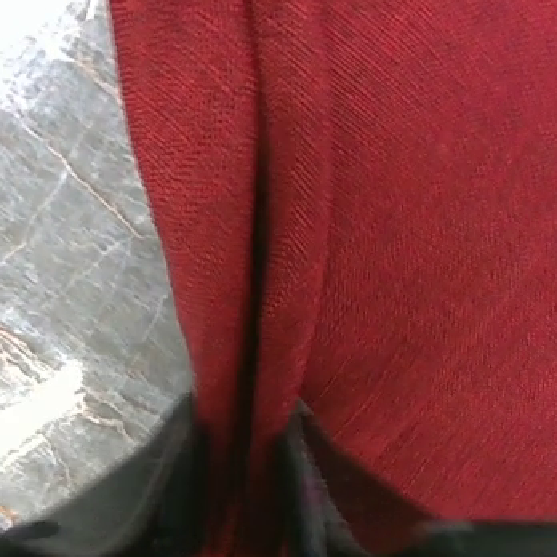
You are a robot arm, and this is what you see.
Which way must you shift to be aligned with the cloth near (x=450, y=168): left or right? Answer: right
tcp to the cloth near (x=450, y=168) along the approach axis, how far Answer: about 3.7 cm
